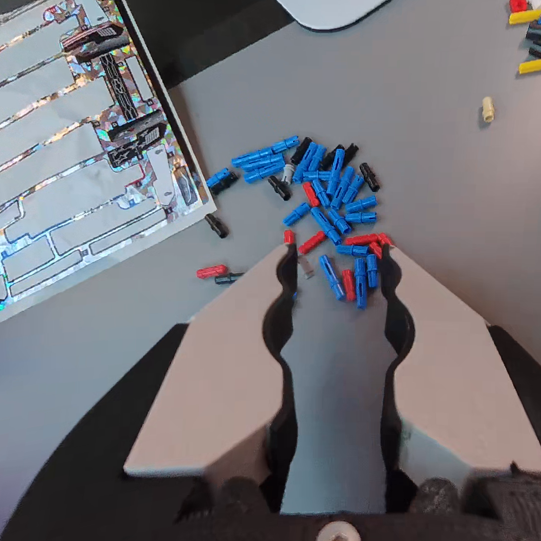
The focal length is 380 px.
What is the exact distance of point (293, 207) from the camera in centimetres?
20.7

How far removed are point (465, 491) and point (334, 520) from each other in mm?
25

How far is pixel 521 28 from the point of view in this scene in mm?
195

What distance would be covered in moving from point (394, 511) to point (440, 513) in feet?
0.363

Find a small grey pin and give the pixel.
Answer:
(306, 267)

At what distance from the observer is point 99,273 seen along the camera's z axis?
236mm

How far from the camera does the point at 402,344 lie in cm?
9.6

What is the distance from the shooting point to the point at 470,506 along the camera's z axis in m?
0.058

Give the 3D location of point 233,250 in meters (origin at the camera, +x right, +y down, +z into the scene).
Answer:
(-0.017, -0.010, 0.211)

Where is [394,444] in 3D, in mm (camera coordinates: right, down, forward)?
(24, 34, 70)

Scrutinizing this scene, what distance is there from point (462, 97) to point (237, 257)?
148mm

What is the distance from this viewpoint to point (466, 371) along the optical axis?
0.244 feet

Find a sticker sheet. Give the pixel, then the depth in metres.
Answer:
(43,150), 0.262 metres

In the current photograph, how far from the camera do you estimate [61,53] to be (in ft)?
0.895

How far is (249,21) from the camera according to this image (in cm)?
26.9
